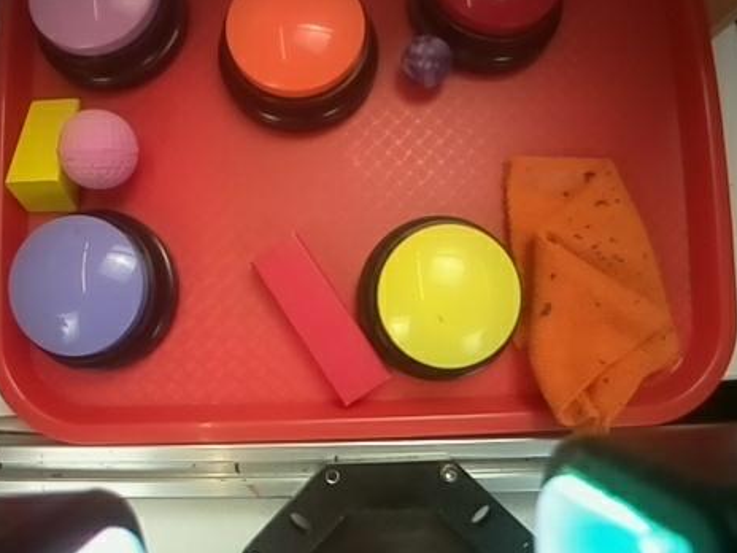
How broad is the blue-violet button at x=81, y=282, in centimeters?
around 7.1 cm

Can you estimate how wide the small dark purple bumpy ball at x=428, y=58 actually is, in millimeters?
around 26 mm

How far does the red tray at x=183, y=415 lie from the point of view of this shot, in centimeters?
around 28.4 cm

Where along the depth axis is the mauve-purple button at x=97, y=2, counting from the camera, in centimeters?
around 25.9 cm

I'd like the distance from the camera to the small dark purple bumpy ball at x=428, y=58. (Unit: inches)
around 10.7 in

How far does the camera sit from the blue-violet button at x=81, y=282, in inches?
around 10.0 in

